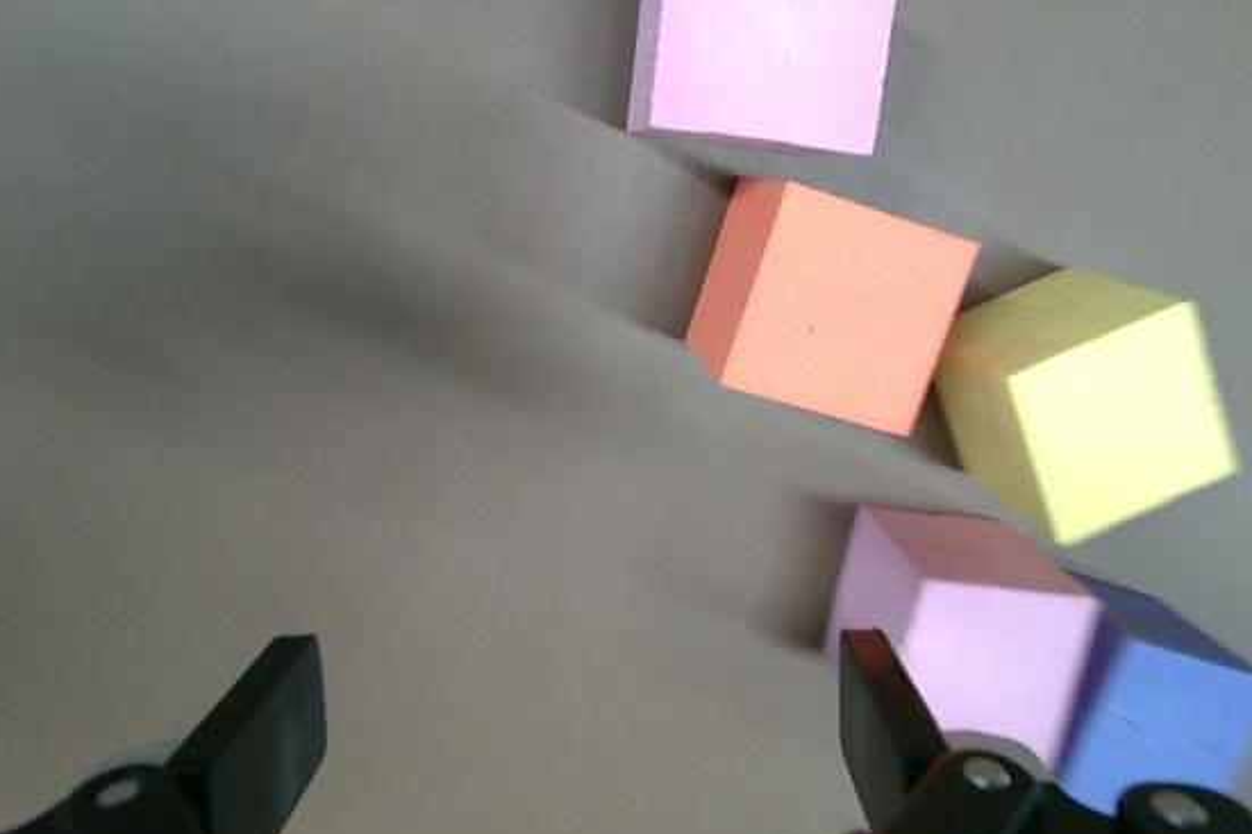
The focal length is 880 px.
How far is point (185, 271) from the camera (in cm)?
28.8
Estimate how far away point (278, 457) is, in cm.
30.2
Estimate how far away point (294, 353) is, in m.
0.296
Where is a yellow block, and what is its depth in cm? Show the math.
Location: (1078, 387)
Edge pixels: (960, 452), (1204, 348)
Apparent size = sqrt((1204 - 960)**2 + (452 - 348)**2) = 265 px
Physical size ~ 8.6 cm
Distance = focal length * physical size / apparent size = 880 * 8.6 / 265 = 28.6 cm
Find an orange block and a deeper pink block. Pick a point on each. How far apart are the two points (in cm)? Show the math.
Orange block: pixel (830, 296), depth ~ 24.5 cm
Deeper pink block: pixel (987, 621), depth ~ 27.4 cm
Difference in the image plane ~ 11.5 cm
Depth difference = 27.4 - 24.5 = 2.9 cm
Distance = sqrt(difference in the image plane**2 + depth difference**2) = sqrt(11.5**2 + 2.9**2) = 11.9 cm
